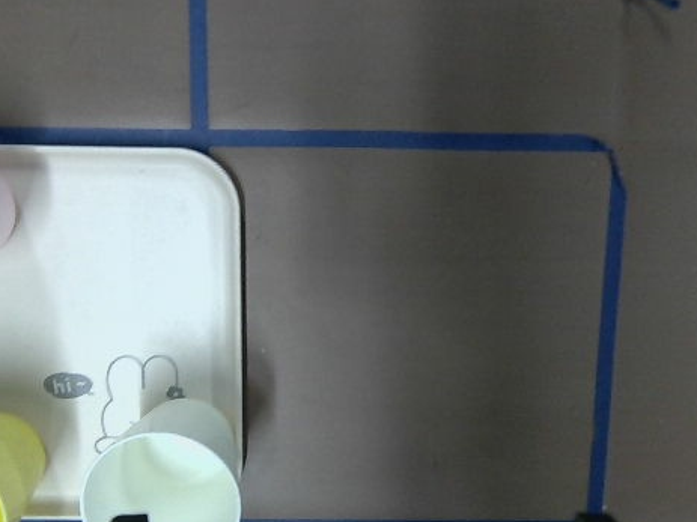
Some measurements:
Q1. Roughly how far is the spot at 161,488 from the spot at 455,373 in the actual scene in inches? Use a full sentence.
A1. The 3D distance between the spot at 161,488 and the spot at 455,373 comes to 7.2 in.

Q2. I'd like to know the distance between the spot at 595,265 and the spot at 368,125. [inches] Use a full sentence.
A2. The 3D distance between the spot at 595,265 and the spot at 368,125 comes to 6.0 in.

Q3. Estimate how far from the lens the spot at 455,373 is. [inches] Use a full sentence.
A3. The spot at 455,373 is at a depth of 16.2 in.

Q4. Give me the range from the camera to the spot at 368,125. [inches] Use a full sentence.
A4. The image puts the spot at 368,125 at a depth of 15.2 in.

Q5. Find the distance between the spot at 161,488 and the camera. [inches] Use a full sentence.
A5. The distance from the camera to the spot at 161,488 is 15.4 in.

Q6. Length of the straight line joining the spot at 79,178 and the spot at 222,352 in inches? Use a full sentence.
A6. Measured point to point, the spot at 79,178 and the spot at 222,352 are 4.9 in apart.

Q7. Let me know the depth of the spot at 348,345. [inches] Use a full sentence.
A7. Seen from the camera, the spot at 348,345 lies at a depth of 15.9 in.

